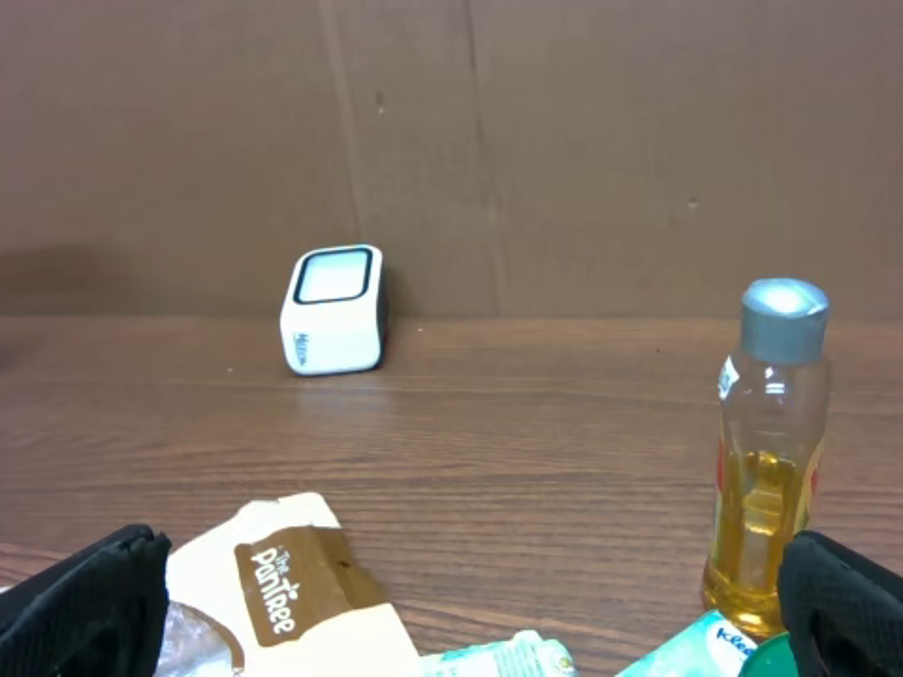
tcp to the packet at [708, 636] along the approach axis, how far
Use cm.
Approx. 10.7 cm.
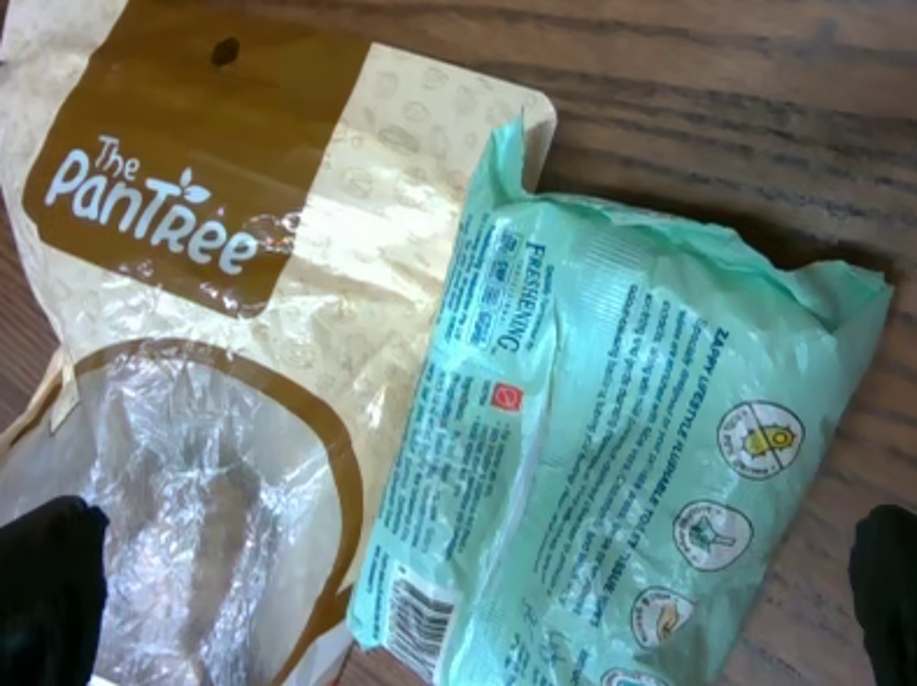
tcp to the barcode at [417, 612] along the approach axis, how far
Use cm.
Approx. 3.9 cm.
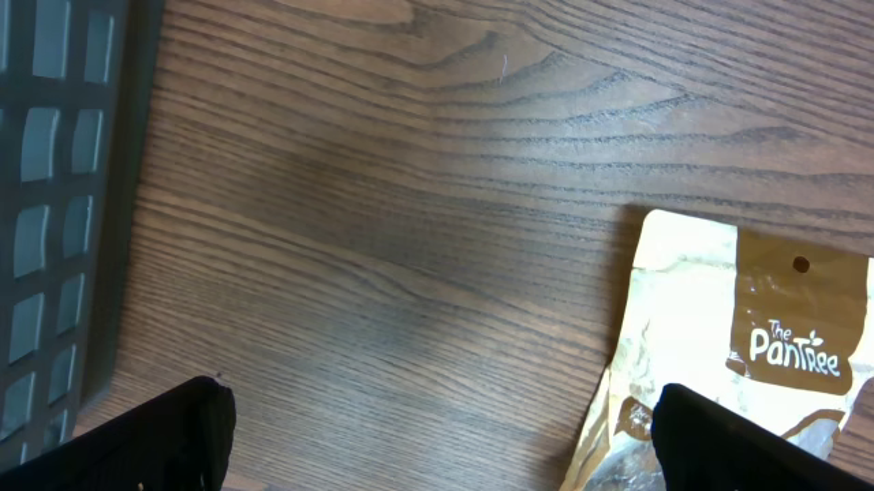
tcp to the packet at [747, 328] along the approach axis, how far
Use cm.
Approx. 9.1 cm.
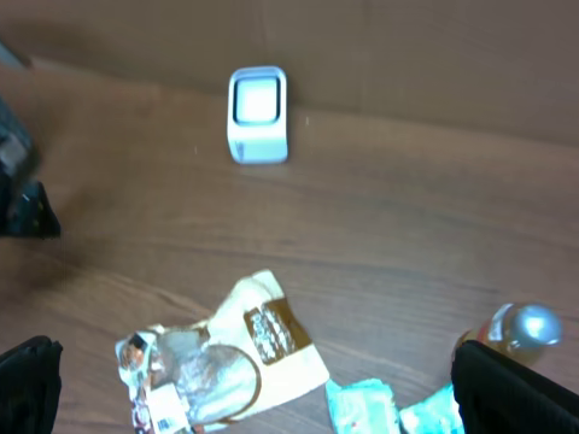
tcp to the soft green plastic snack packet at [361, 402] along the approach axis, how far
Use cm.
Approx. 22.0 cm.
